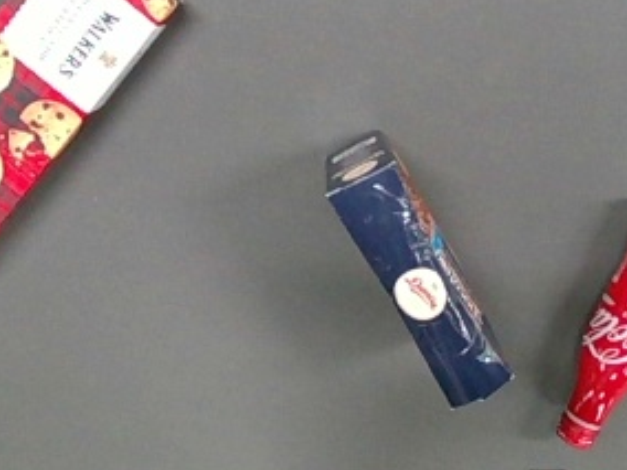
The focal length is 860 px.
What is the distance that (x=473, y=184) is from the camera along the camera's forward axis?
22.08 inches

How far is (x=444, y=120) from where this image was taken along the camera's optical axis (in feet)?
1.791

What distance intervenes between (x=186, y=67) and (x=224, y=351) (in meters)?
0.200

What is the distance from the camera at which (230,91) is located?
537 millimetres

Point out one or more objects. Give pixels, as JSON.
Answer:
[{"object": "navy cookie box", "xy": [418, 272]}, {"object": "red cookie box", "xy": [20, 87]}]

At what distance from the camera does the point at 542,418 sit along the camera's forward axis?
618 mm

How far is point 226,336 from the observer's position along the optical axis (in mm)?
600

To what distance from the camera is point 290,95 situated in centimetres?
53.9

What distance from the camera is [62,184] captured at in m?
0.558

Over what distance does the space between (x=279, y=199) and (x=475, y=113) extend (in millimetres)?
139

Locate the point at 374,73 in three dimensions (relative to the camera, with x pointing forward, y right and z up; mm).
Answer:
(536, 38, 102)

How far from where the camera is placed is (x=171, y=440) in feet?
2.047

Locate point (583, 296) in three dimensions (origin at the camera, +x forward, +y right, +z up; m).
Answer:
(0.588, 0.187, -0.042)

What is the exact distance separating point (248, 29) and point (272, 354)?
225 millimetres

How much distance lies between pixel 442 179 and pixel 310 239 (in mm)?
97
